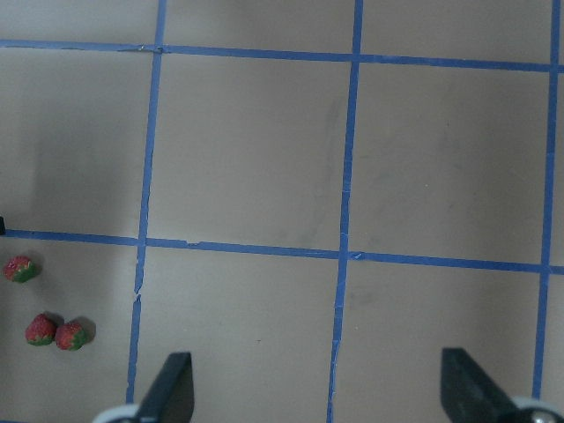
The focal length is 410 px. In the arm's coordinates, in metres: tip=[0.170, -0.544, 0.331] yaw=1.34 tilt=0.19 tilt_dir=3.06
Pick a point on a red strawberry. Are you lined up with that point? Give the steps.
Red strawberry: at (40, 332)
Where the gripper would land: (305, 284)
Error right in the picture ≈ -0.310 m
Error up in the picture ≈ -0.049 m
Picture right, in the arm's axes = (cos(yaw), sin(yaw)) = (cos(1.34), sin(1.34)) = (0.229, 0.973)
Picture up, in the arm's axes = (-sin(yaw), cos(yaw)) = (-0.973, 0.229)
Move = error right * picture right + error up * picture up = -0.310 * (0.229, 0.973) + (-0.049) * (-0.973, 0.229) = (-0.023, -0.313) m
Target = tip + move = (0.170, -0.544) + (-0.023, -0.313) = (0.147, -0.857) m
Distance to move = sqrt((-0.023)^2 + (-0.313)^2) = 0.314 m
Lined up (within 0.02 m)? 0.314 >= 0.02, so no
